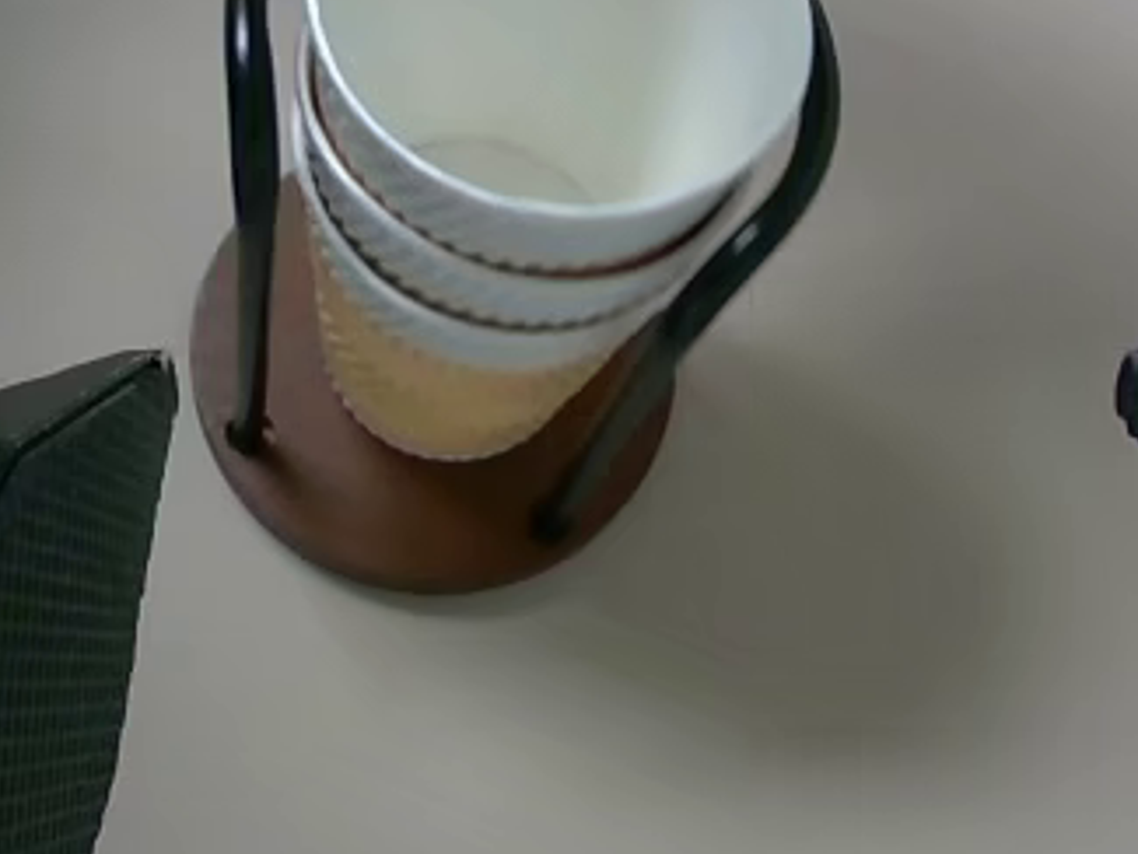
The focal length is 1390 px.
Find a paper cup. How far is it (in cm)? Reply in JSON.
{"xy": [561, 29], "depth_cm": 22.3}
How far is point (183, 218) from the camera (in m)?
0.308
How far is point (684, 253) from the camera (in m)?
0.190
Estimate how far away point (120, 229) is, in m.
0.304
